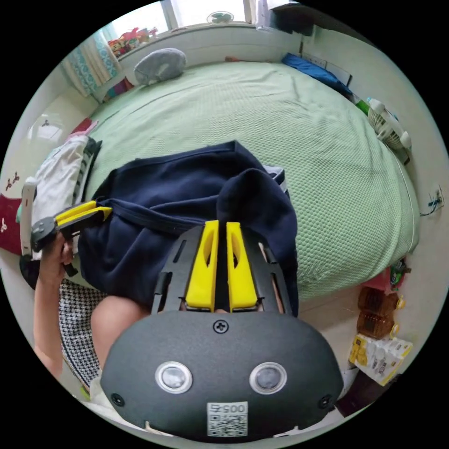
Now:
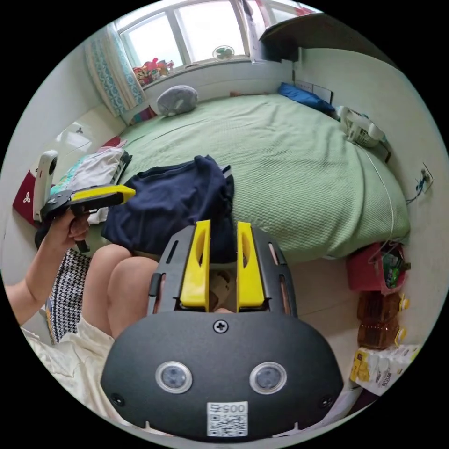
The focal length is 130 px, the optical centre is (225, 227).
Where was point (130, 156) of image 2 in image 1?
[99, 143]
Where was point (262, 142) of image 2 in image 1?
[303, 126]
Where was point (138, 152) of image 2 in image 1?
[110, 135]
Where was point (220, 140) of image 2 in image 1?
[237, 113]
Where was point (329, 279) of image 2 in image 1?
hidden
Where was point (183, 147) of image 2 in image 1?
[176, 122]
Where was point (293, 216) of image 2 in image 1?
[352, 253]
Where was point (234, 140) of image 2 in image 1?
[261, 115]
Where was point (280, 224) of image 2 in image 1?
[339, 265]
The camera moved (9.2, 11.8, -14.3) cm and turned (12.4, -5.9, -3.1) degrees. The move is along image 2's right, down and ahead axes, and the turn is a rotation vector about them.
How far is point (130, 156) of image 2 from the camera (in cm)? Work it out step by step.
Same point in image 1: (99, 143)
Lens distortion: too large to triangulate
Depth by eye ≈ 54.5 cm
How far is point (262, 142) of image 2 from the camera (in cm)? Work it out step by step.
Same point in image 1: (303, 126)
Lens distortion: too large to triangulate
Depth by eye ≈ 38.8 cm
